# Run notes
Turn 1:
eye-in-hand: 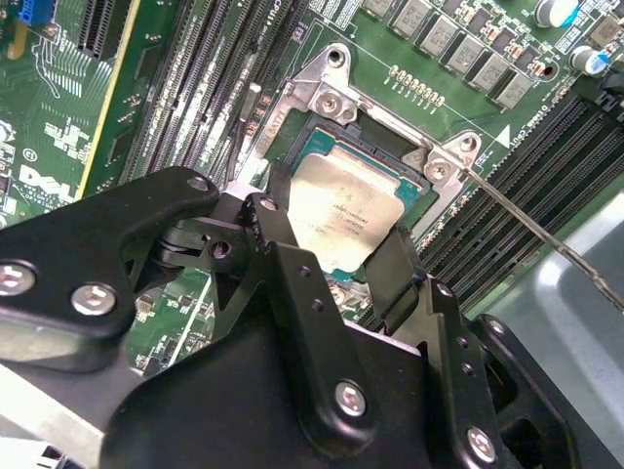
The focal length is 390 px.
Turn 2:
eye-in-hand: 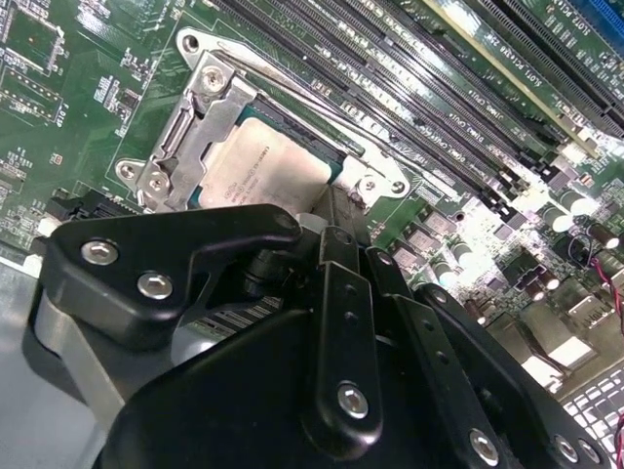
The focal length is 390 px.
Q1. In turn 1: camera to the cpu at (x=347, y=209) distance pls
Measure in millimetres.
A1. Its depth is about 144 mm.

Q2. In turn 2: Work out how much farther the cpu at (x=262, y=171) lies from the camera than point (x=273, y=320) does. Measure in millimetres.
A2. By about 67 mm.

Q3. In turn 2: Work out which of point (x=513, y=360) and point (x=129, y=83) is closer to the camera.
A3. That would be point (x=513, y=360).

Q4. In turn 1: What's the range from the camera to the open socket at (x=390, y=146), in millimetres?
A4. The camera is 142 mm from the open socket at (x=390, y=146).

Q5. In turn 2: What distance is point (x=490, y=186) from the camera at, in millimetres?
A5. Around 158 mm.

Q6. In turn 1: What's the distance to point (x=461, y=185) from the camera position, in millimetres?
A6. Roughly 148 mm from the viewpoint.

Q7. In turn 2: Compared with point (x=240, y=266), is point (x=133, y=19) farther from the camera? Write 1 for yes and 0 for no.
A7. 1

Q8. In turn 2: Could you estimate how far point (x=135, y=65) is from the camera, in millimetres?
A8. It's about 137 mm away.

